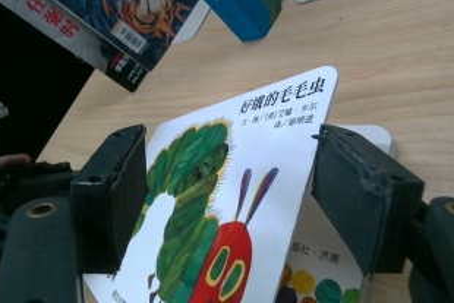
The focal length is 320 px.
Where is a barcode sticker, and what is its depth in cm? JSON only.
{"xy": [123, 32], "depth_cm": 37.1}
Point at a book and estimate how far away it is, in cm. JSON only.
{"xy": [109, 2], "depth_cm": 35.9}
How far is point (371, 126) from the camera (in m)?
0.148
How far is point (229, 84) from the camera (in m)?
0.259
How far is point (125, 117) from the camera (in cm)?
36.8
